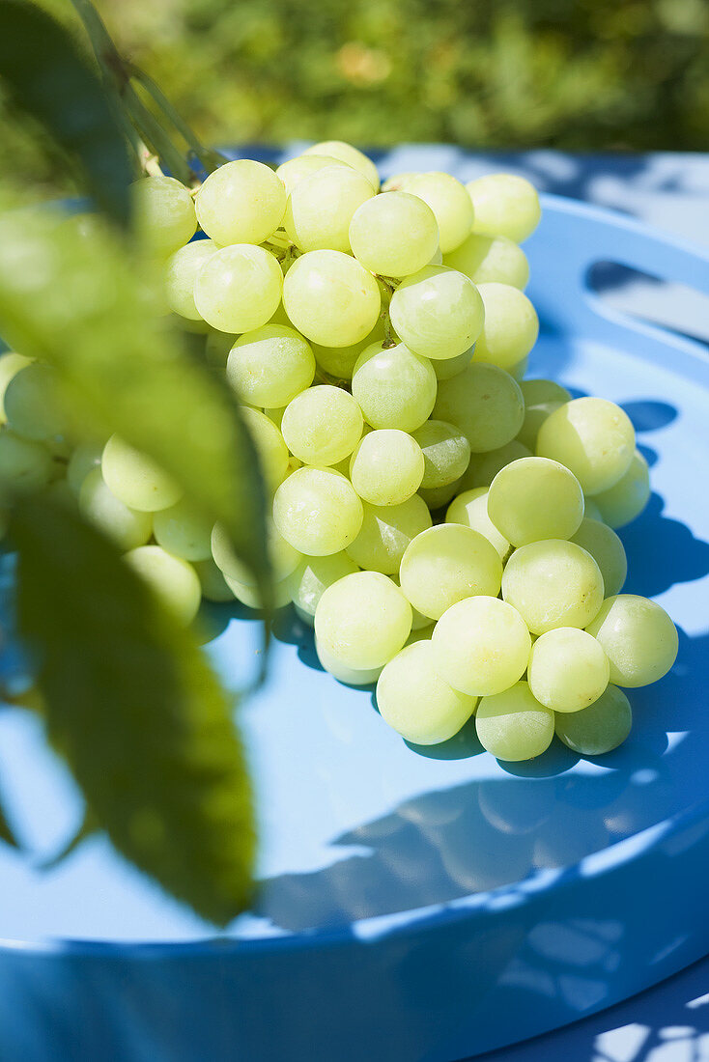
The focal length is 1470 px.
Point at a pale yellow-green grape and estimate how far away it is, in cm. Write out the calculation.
Position in the image: (420, 697)
Endpoints: (393, 657), (447, 739)
Size in pixels = √((447 − 393)² + (739 − 657)²) = 98 px
Real size ≈ 2.1 cm
Distance = focal length × real size / size in pixels = 1470 × 2.1 / 98 = 31.5 cm
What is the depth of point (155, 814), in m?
0.145
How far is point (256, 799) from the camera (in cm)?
14.5
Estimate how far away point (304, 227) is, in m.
0.338
